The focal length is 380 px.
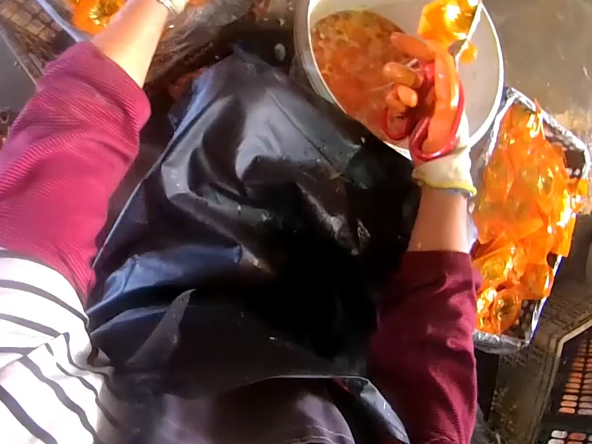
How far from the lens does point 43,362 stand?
12.7 cm

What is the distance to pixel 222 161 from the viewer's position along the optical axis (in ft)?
1.162

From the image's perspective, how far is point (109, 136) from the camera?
9.93 inches

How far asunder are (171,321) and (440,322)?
0.242 m

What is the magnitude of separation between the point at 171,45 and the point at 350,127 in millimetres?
254

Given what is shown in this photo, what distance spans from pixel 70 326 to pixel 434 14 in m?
0.396

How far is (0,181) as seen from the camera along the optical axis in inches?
6.84

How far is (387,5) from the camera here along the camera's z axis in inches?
22.97

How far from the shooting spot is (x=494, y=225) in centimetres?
62.6

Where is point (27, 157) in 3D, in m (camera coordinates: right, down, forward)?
(-0.163, -0.037, 0.189)

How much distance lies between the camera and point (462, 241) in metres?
0.363

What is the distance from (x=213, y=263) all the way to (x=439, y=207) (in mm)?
228

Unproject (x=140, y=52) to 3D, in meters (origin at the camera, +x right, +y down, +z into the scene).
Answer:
(-0.129, -0.146, 0.284)

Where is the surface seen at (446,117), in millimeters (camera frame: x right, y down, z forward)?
(155, -97, 349)

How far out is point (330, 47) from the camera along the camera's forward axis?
0.629 m

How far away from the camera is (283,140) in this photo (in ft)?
1.203
